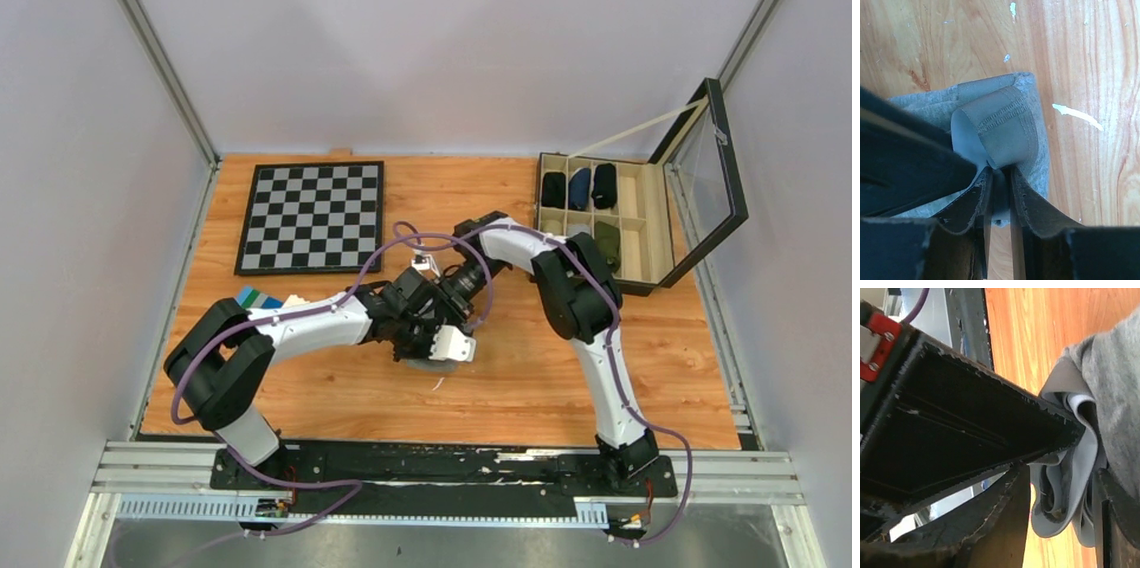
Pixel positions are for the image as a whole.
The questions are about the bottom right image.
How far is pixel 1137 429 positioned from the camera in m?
0.11

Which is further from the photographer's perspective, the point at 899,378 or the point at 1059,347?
the point at 1059,347

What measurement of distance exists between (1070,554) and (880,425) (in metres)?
0.16

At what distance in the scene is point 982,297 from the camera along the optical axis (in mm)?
326

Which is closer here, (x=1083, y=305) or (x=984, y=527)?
(x=984, y=527)

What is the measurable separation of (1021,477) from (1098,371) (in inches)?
1.97

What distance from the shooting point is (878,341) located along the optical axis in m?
0.11

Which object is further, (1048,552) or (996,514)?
(1048,552)

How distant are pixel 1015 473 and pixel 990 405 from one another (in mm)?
27

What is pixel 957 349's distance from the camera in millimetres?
414

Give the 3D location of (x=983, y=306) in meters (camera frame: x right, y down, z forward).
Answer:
(-0.013, -0.111, 0.326)

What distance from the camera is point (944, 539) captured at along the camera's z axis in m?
0.08

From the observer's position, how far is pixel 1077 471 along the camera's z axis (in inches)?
6.09

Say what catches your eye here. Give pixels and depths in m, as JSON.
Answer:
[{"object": "waistband", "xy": [1066, 481], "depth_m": 0.162}]

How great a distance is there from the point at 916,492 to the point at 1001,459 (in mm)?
34

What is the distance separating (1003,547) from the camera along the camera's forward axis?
97 millimetres

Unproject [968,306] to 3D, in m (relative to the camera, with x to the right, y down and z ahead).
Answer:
(-0.030, -0.123, 0.365)

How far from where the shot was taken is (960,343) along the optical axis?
0.40 metres
